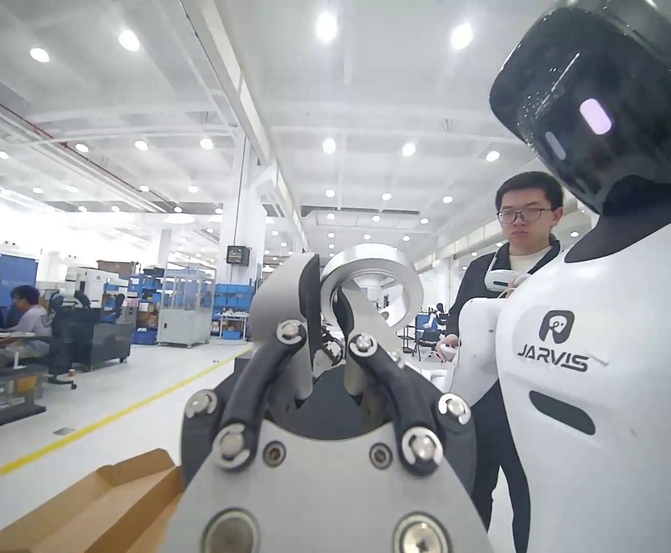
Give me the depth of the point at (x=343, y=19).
3.272 m
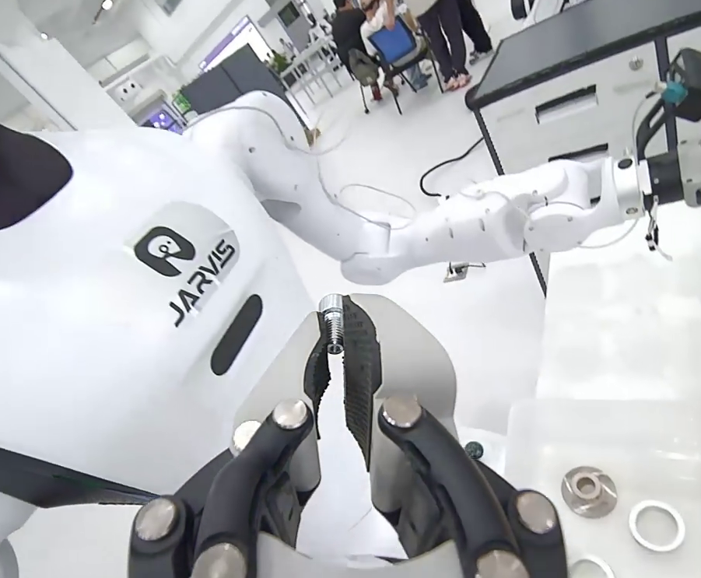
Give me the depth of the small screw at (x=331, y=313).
0.128 m
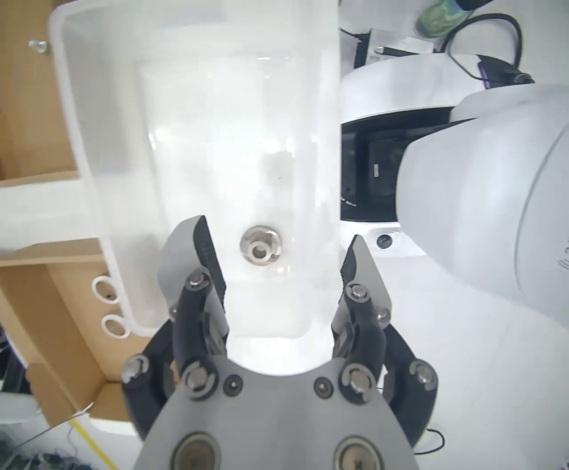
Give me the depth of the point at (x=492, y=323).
1.183 m
